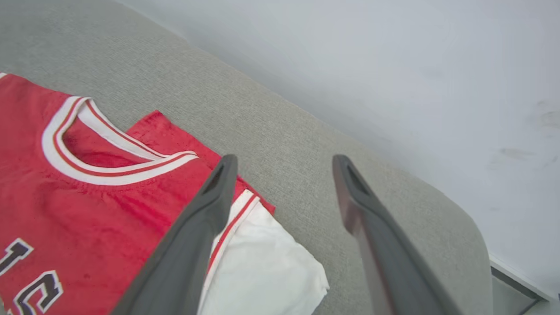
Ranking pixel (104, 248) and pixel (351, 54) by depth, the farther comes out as pixel (351, 54).
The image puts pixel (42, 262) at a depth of 174mm.
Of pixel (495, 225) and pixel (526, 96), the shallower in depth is pixel (526, 96).
